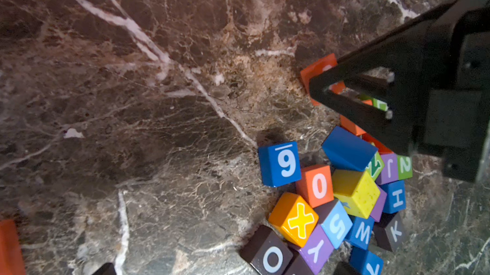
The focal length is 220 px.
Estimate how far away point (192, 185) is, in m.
0.156
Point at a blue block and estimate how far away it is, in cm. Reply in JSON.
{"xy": [350, 153], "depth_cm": 20.1}
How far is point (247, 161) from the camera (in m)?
0.176
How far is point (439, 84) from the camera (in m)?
0.103
